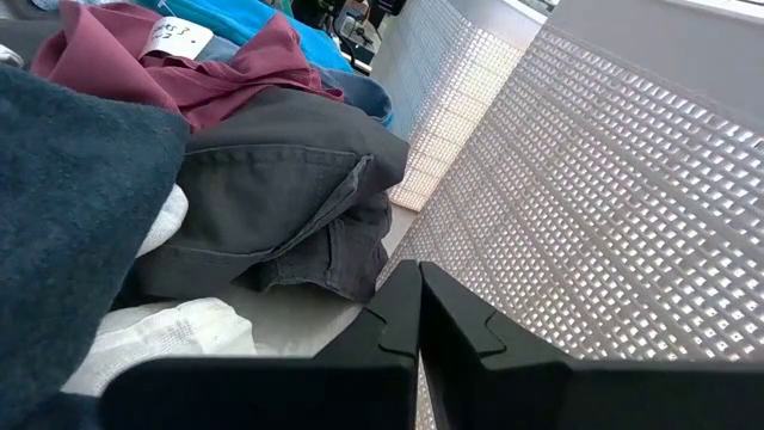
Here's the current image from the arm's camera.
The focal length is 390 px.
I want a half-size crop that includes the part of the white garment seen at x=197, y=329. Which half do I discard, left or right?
right
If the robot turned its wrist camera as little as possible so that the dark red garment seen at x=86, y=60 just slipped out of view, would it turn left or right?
right
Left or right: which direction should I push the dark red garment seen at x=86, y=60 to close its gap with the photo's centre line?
right
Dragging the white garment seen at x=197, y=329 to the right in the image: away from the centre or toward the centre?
toward the centre
